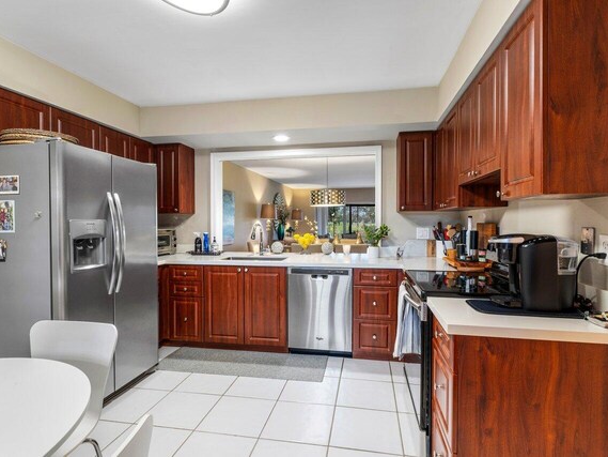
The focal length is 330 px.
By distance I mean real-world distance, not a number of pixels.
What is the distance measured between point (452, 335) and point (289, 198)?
3.39m

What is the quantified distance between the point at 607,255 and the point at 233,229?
373 centimetres

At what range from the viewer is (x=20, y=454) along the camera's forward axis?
0.77m

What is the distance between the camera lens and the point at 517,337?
1.25 metres

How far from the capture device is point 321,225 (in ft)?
13.7

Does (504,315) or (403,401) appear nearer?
(504,315)

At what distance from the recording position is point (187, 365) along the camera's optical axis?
2959mm

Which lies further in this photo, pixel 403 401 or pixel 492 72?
pixel 403 401

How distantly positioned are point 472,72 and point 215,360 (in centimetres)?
309

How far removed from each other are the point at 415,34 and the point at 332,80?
0.82 m

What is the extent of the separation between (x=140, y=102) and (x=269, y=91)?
1.37 metres

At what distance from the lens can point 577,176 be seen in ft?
4.08

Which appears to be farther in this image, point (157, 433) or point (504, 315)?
point (157, 433)

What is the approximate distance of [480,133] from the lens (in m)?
2.02

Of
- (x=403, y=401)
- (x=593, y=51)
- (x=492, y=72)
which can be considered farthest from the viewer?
(x=403, y=401)

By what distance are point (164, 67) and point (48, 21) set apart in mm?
738

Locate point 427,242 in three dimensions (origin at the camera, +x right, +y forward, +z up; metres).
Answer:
(1.34, 3.54, -0.15)

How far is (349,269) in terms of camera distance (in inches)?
120

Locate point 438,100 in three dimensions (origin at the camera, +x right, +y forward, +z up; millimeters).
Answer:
(1199, 2920, 1143)

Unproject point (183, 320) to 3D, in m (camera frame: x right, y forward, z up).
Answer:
(-1.23, 3.34, -0.94)

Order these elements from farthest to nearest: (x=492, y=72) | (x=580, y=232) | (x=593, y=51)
(x=492, y=72)
(x=580, y=232)
(x=593, y=51)

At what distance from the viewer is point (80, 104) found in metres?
2.78

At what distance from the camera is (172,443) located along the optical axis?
192cm
